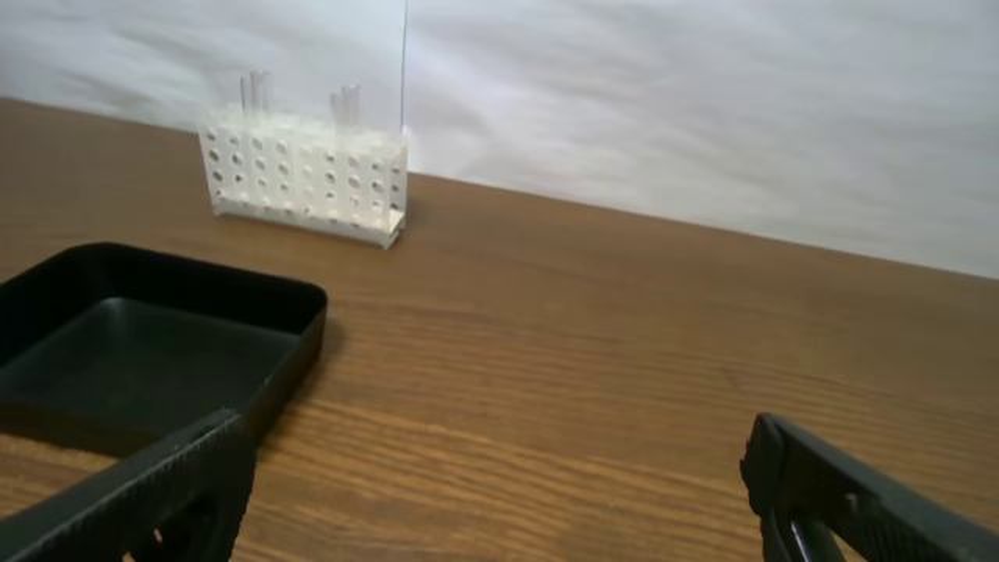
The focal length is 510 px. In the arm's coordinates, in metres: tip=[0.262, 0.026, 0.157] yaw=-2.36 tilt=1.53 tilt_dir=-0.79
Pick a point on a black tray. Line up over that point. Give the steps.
Black tray: pixel (153, 337)
Going straight down, the gripper lands: below the picture
Offset right in the picture ≈ -0.220 m
Offset up in the picture ≈ 0.206 m
Picture right, in the arm's axes = (cos(yaw), sin(yaw)) = (cos(-2.36), sin(-2.36)) = (-0.710, -0.704)
Picture up, in the arm's axes = (-sin(yaw), cos(yaw)) = (0.704, -0.710)
Move = offset right × picture right + offset up × picture up = -0.220 × (-0.710, -0.704) + 0.206 × (0.704, -0.710) = (0.301, 0.009) m
Target = tip + move = (0.262, 0.026) + (0.301, 0.009) = (0.563, 0.035) m
Distance to move = √(0.301² + 0.009²) = 0.301 m
Lined up to begin with (within 0.02 m)? 0.301 ≥ 0.02, so no
